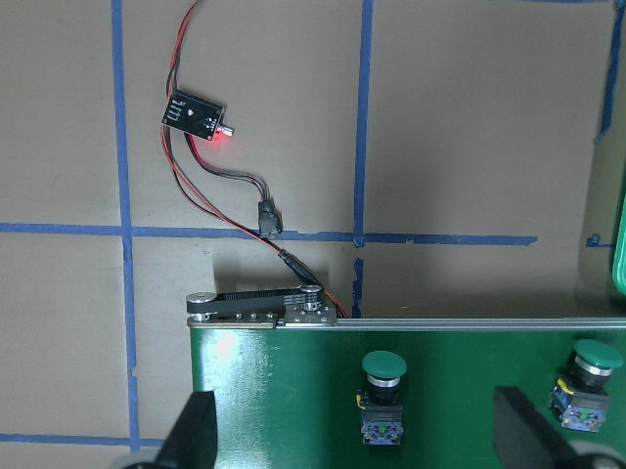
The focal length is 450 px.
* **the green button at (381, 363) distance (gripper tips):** 10.1 inches
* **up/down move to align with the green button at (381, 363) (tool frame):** down: 3.3 inches
